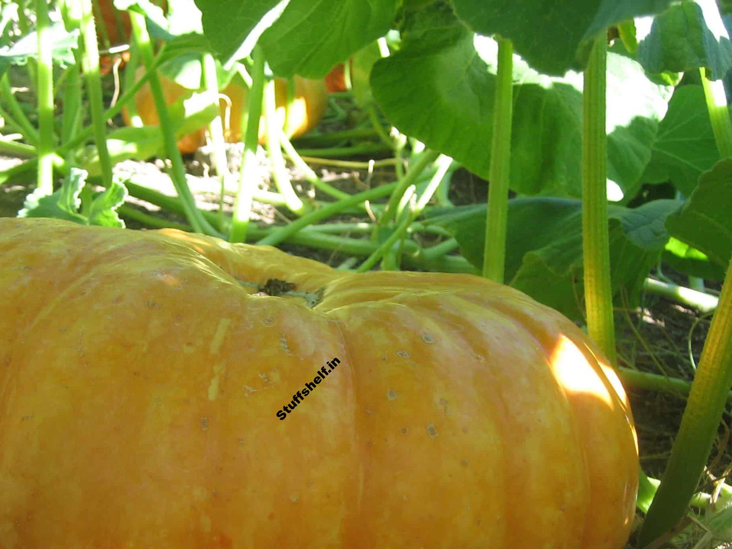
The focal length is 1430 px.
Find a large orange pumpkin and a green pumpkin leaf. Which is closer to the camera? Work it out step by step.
Large orange pumpkin: at (206, 461), depth: about 73.0 cm
Green pumpkin leaf: at (534, 109), depth: about 103.8 cm
Comparison: 73.0 < 103.8
Closer: large orange pumpkin
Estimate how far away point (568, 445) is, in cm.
78.9
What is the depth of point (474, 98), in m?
1.04
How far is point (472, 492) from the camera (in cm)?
75.4
